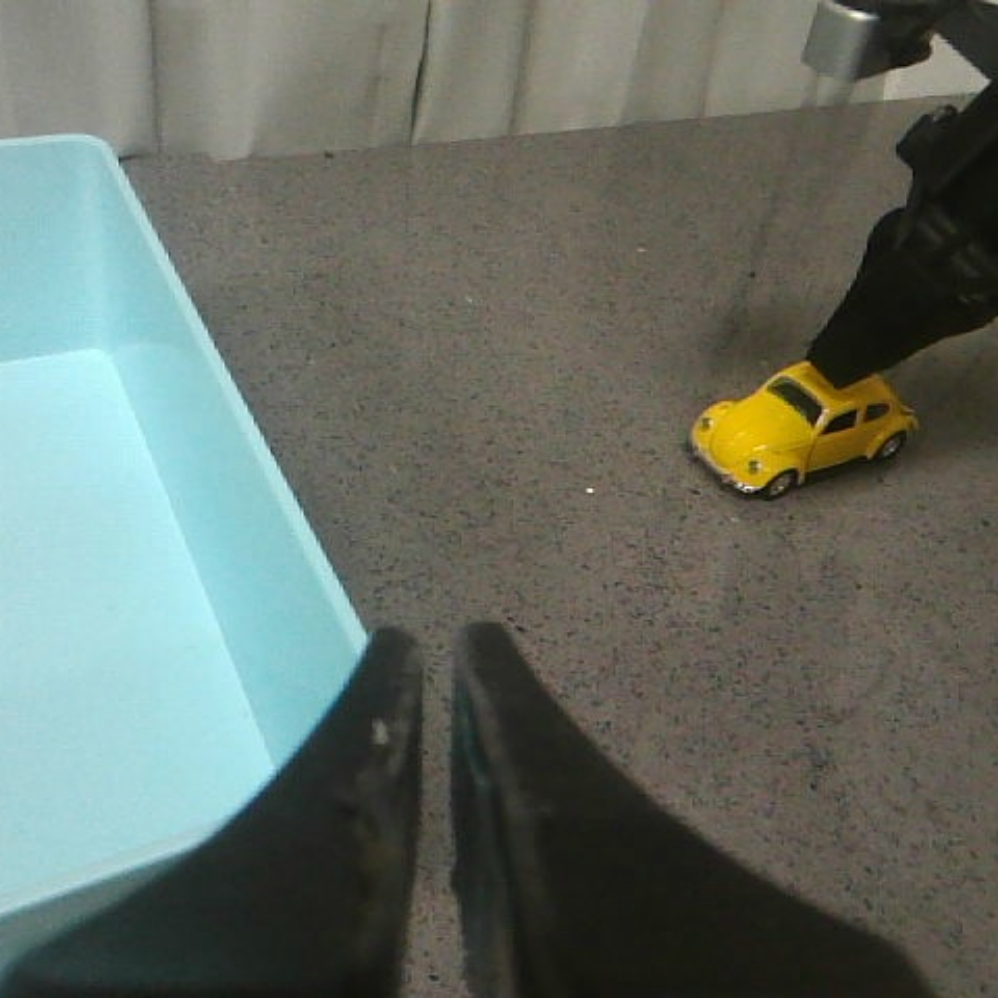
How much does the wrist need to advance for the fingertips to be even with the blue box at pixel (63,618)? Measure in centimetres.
22.4 cm.
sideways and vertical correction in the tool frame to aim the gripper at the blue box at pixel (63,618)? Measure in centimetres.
Left by 12.8 cm, then down by 10.8 cm.
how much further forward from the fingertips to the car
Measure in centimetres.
32.6 cm.
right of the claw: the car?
Yes.
